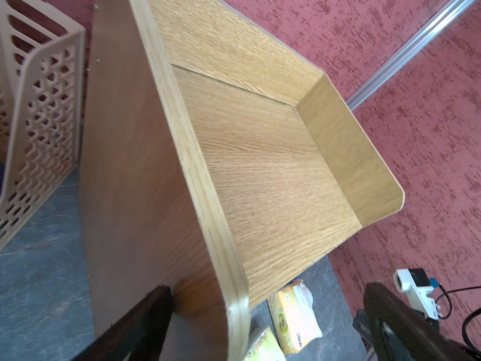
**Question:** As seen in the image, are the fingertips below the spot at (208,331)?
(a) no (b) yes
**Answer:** (a)

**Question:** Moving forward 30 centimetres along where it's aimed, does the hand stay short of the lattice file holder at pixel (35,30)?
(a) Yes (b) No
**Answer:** (b)

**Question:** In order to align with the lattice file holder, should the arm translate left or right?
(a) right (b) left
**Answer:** (b)

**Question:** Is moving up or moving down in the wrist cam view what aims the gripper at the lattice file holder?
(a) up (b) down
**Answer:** (a)

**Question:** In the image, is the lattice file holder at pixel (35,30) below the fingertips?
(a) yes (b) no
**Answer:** (b)

